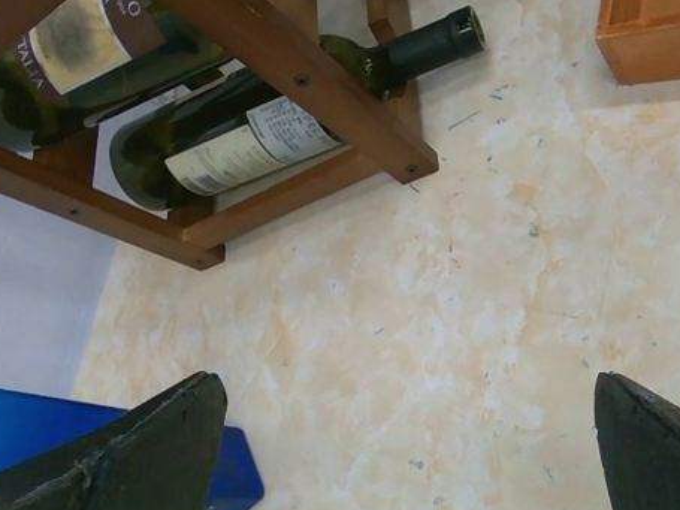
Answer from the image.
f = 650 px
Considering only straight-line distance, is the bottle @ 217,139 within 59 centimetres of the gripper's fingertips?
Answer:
yes
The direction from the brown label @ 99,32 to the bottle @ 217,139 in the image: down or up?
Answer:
down
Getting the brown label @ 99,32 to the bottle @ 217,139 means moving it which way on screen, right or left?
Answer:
right
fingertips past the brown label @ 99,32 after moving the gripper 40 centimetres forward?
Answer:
yes
